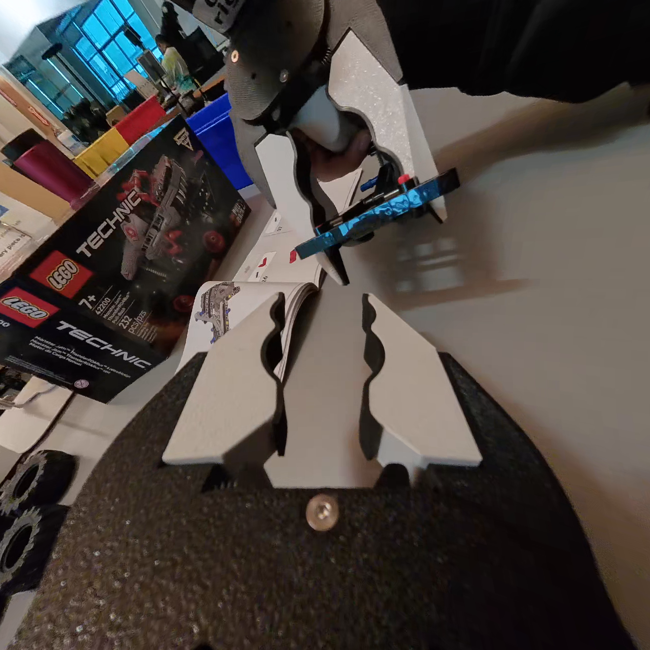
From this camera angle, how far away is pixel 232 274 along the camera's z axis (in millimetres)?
349

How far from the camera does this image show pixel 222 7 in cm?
14.6

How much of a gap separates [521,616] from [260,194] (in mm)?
509

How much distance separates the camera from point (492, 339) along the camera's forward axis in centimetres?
16.6

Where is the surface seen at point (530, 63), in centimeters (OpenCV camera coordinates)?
(13.2, -16.8, 17.5)

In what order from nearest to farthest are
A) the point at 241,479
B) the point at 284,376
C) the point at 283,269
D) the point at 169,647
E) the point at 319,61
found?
1. the point at 169,647
2. the point at 241,479
3. the point at 319,61
4. the point at 284,376
5. the point at 283,269

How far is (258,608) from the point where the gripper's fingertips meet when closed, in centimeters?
12.6

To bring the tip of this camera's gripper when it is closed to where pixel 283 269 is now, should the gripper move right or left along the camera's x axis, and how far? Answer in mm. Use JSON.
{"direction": "left", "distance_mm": 45}

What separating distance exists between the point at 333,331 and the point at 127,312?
211mm

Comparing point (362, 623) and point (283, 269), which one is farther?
point (283, 269)

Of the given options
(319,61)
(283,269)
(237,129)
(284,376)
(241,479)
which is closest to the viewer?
(241,479)

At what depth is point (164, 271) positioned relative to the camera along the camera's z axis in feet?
1.00

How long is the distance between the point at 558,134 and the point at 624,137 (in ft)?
0.15

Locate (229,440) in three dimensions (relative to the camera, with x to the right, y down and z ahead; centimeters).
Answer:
(-2.3, 2.8, 6.6)

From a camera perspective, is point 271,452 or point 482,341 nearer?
point 271,452

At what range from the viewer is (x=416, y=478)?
6.5cm

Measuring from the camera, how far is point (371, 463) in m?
0.16

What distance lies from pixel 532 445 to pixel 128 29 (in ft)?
25.19

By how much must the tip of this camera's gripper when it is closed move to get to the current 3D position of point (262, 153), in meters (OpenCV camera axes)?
(-0.039, -0.092, 0.016)

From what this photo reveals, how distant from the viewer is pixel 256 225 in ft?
1.30

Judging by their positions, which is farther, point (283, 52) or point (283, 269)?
point (283, 269)

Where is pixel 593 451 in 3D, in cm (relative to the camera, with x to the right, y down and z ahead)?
(11.9, 5.6, 12.1)

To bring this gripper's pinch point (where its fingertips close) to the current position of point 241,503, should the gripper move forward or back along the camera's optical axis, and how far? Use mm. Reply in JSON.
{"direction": "back", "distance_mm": 102}

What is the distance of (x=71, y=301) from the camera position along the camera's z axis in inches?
9.27

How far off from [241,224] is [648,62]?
40.9 centimetres

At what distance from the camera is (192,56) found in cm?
349.2

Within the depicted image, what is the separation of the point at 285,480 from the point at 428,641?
0.15 m
